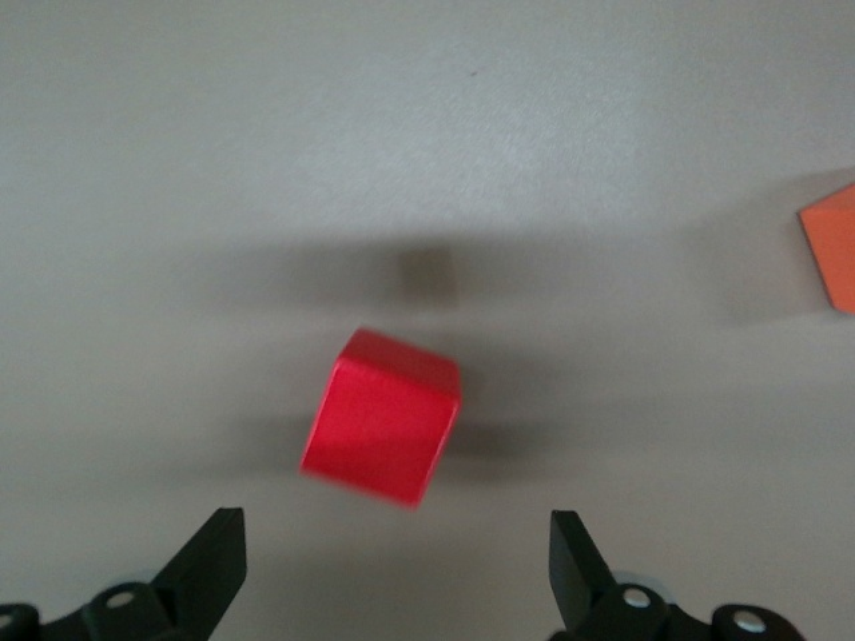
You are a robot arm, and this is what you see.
- Wrist camera view: which way, up or down, to aim the gripper at the deep red block seen at 390,403?
- up
- Q: lateral offset of the deep red block seen at 390,403 from the end effector's fingertips. A rough figure will do.
- 5 mm left
- How much more must the gripper move forward for its fingers to be level with the deep red block seen at 390,403? A rough figure will do.
- ~37 mm
